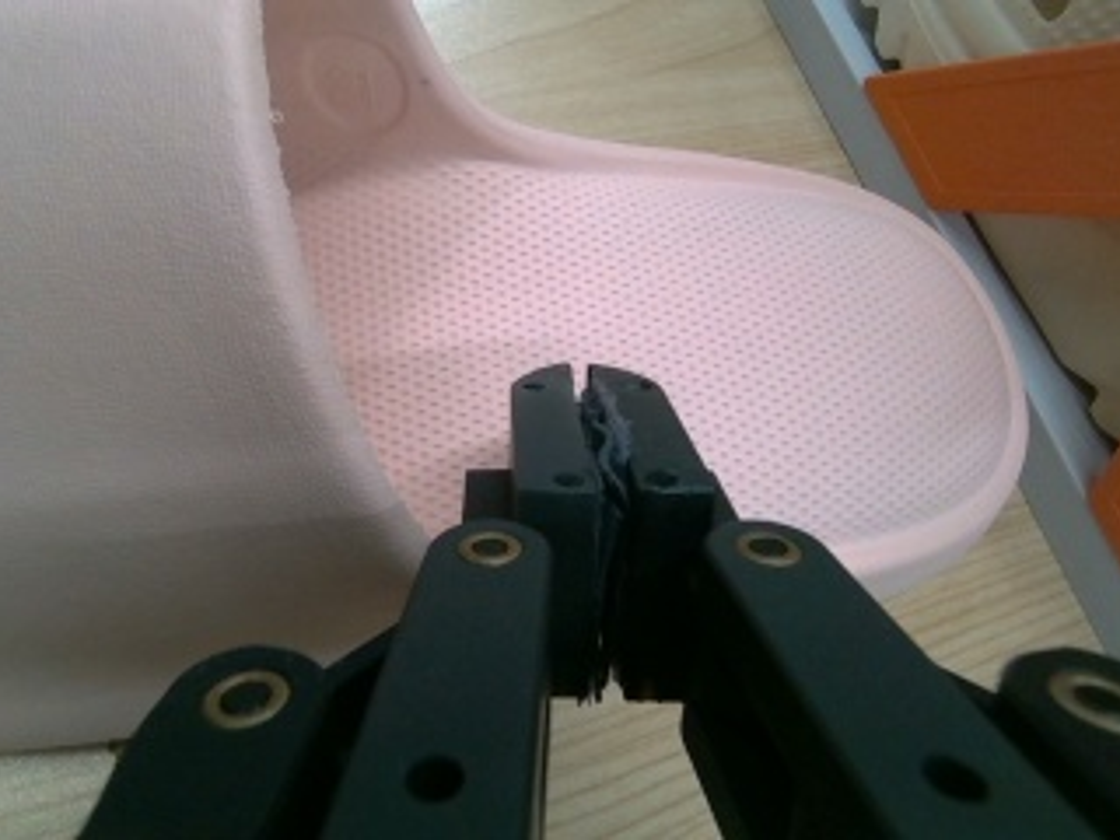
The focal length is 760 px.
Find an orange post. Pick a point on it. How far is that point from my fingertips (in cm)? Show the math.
Where the fingertips would meet: at (572, 433), depth: about 11.2 cm
Orange post: at (1093, 131), depth: about 13.9 cm
Forward = object depth - fingertip depth = 13.9 - 11.2 = 2.7 cm
Right of the fingertips: about 9.9 cm
Down from the fingertips: about -5.5 cm
Distance = sqrt(forward^2 + right^2 + down^2) = sqrt(2.7^2 + 9.9^2 + (-5.5)^2) = 11.6 cm
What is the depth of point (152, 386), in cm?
6.6
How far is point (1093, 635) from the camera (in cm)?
16.1
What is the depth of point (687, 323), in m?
0.12
